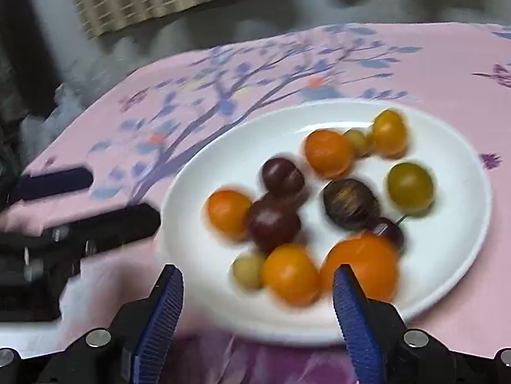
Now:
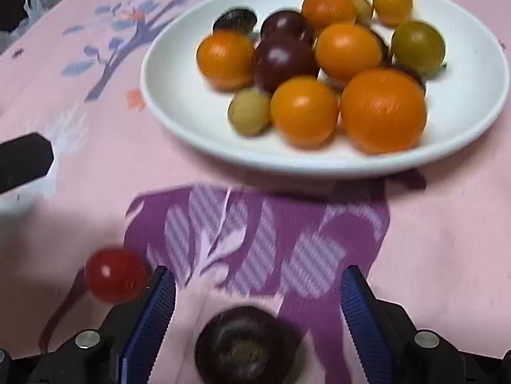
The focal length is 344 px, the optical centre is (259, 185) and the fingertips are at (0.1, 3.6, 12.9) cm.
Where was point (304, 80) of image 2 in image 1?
[292, 248]
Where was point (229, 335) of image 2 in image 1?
out of view
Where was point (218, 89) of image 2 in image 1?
[225, 239]
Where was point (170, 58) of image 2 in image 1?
[184, 206]
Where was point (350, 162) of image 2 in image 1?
[330, 327]
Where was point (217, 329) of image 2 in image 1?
out of view
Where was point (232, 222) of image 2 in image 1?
[234, 364]
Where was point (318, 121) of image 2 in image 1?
[303, 289]
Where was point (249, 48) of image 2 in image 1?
[248, 204]
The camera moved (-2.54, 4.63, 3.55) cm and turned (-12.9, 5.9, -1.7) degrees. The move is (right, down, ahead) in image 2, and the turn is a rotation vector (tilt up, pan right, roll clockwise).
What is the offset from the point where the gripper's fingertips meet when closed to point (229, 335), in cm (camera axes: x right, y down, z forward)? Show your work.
Match in image 1: out of view, so can't triangulate
Depth by eye ≈ 11.4 cm
Right of the camera ≈ -1.1 cm
Down from the camera ≈ 5.3 cm
Offset = (right, down, depth) - fingertips = (-1.1, 5.3, 11.4) - (0.1, 3.6, 12.9) = (-1.2, 1.7, -1.5) cm
Would the fingertips close on that exact spot? maybe
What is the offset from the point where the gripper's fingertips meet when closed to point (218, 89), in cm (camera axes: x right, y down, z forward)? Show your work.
Match in image 1: (225, 239)
Lens distortion: small
With the camera's turn undone = (225, 239) rotated by (12.9, -5.9, 1.7) degrees = (189, 160)
Shift in y = 160 - 89 = 71 px
Pixels from centre = 160 - 185 = -25 px
Depth = (focal length · move down - pixels from centre · move ahead) / shift = (344 · 4.63 - (-25) · 3.55) / 71 = (1592.72 - (-88.75)) / 71 = 1681.47 / 71 = 23.7 cm
Right of the camera ≈ -2.9 cm
Down from the camera ≈ -6.8 cm
Offset = (right, down, depth) - fingertips = (-2.9, -6.8, 23.7) - (0.1, 3.6, 12.9) = (-3.0, -10.4, 10.8) cm
Would the fingertips close on that exact spot? no
